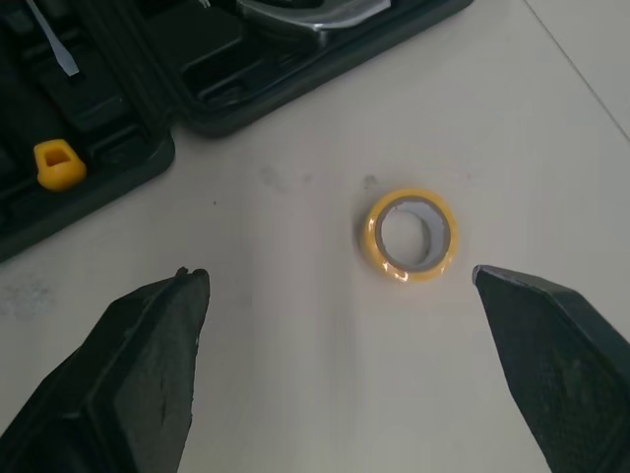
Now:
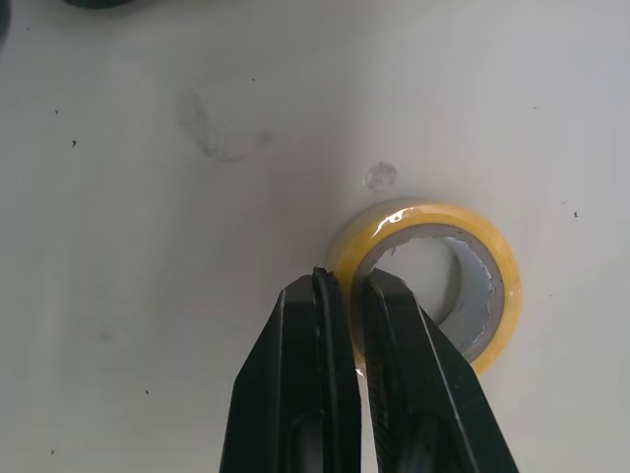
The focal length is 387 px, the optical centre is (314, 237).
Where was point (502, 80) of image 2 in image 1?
[410, 125]
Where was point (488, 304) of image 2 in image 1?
[442, 225]
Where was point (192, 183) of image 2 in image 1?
[278, 208]
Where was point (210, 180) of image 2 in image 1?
[286, 204]
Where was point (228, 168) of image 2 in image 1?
[294, 197]
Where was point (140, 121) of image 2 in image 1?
[246, 185]
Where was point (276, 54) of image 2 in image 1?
[303, 139]
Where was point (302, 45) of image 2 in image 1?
[314, 133]
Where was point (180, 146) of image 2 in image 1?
[268, 192]
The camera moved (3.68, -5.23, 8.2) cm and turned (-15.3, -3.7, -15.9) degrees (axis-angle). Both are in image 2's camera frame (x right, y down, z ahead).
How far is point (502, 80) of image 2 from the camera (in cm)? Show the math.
Match in image 1: (410, 125)
Lens distortion: small
Without the rotation = (410, 125) rotated by (15.3, 3.7, 15.9) degrees = (496, 39)
Disparity in y = 39 - 80 = -41 px
Pixels from centre = 39 - 237 = -198 px
Depth = (focal length × move down - pixels from centre × move ahead) / disparity = (387 × (-5.23) - (-198) × 8.2) / (-41) = (-2024.01 - (-1623.6)) / (-41) = -400.41 / (-41) = 9.8 cm
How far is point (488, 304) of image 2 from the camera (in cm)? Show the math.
Match in image 1: (442, 225)
Lens distortion: small
Without the rotation = (442, 225) rotated by (15.3, 3.7, 15.9) degrees = (488, 160)
Disparity in y = 160 - 304 = -144 px
Pixels from centre = 160 - 237 = -77 px
Depth = (focal length × move down - pixels from centre × move ahead) / disparity = (387 × (-5.23) - (-77) × 8.2) / (-144) = (-2024.01 - (-631.4)) / (-144) = -1392.61 / (-144) = 9.7 cm
